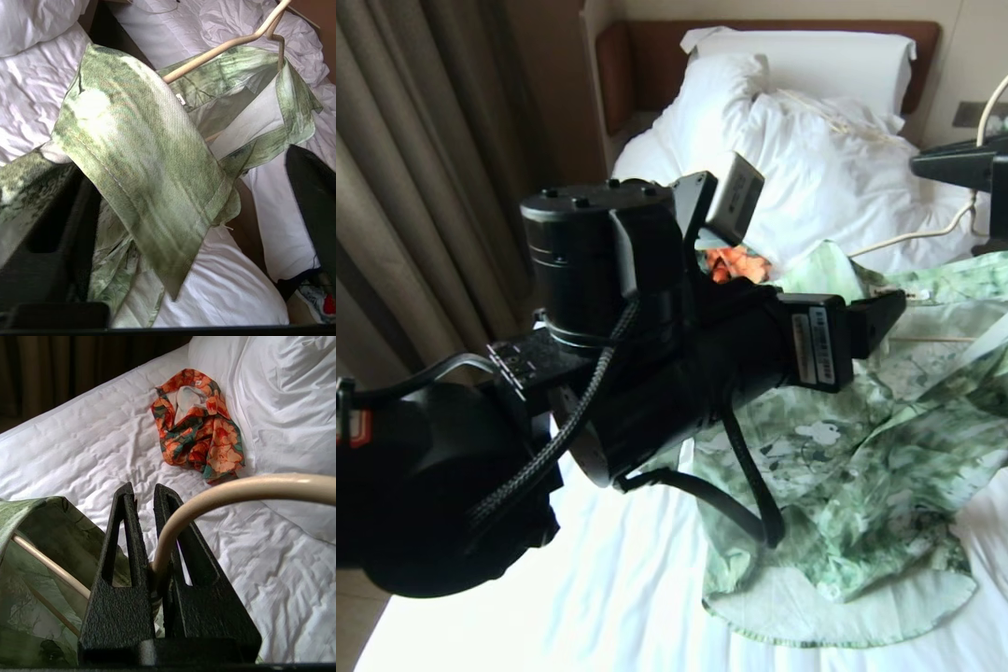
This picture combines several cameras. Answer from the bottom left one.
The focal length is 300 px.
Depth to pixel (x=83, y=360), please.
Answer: About 164 cm.
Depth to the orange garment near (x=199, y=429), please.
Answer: About 91 cm.
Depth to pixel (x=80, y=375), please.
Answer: About 171 cm.
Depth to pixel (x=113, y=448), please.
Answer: About 92 cm.
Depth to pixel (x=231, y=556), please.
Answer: About 83 cm.
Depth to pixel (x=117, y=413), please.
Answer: About 100 cm.
